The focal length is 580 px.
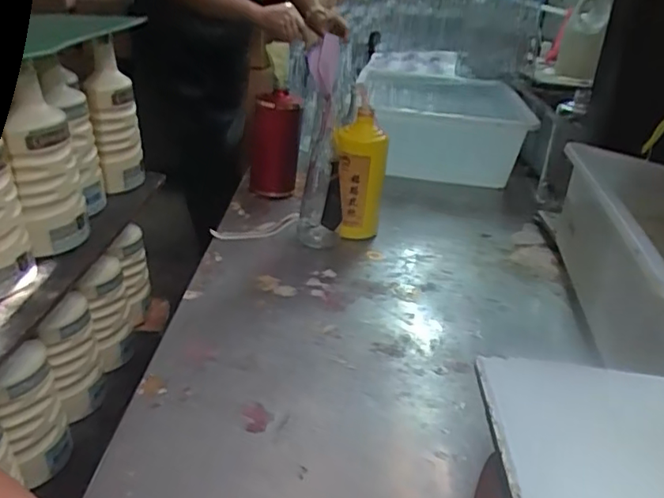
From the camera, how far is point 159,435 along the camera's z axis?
515 mm

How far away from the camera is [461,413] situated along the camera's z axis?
0.59 m

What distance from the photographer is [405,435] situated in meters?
0.55

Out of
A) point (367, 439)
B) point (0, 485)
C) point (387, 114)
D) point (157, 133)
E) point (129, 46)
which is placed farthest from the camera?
point (157, 133)

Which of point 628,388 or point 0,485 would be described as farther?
point 628,388

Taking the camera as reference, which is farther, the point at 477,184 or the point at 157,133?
the point at 157,133

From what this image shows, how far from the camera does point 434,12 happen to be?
116.8 centimetres

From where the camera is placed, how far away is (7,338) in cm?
59.0

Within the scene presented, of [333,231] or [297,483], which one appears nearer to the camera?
[297,483]

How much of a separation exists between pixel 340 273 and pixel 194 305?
208mm

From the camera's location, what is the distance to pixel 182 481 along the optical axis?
1.557 ft

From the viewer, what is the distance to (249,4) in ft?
3.29

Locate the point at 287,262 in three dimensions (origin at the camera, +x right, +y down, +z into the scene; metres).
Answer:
(-0.063, 0.020, 0.823)

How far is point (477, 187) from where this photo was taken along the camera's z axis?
114.4 cm

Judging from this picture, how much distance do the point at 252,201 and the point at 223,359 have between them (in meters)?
0.40

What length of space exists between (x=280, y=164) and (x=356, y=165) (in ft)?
0.64

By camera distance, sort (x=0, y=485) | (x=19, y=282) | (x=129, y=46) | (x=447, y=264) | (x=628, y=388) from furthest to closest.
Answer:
(x=129, y=46) > (x=447, y=264) > (x=19, y=282) > (x=628, y=388) > (x=0, y=485)

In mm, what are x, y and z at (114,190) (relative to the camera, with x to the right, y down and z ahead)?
(-327, -89, 871)

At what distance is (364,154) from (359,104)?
81mm

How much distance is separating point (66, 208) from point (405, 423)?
48.2 cm

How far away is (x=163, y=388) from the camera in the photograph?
1.845 feet

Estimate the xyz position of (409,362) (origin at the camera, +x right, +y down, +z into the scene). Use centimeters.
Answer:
(8.7, 12.8, 65.2)

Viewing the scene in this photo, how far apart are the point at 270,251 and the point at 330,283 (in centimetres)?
11.1
